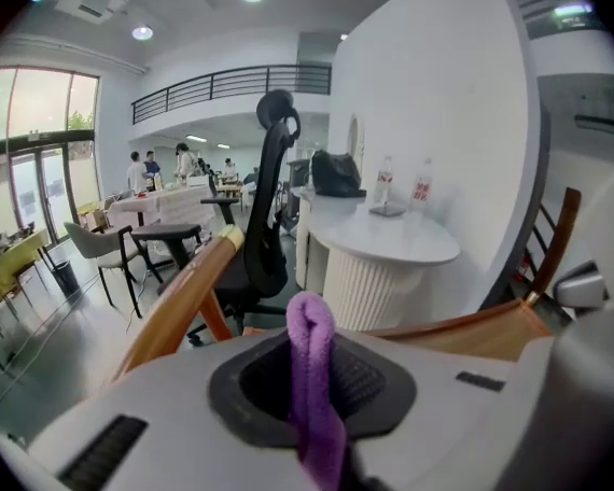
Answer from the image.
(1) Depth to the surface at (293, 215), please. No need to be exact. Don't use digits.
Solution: two hundred sixty-six centimetres
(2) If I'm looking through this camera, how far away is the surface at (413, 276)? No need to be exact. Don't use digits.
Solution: thirty-four centimetres
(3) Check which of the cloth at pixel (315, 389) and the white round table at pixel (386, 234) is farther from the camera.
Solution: the white round table
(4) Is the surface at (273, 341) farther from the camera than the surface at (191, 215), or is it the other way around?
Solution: the surface at (191, 215)
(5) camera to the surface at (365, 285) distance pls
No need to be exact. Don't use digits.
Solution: thirty-six centimetres
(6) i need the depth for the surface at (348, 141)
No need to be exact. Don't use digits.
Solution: one hundred seventy-six centimetres
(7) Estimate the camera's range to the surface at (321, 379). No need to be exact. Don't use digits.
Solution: eight centimetres
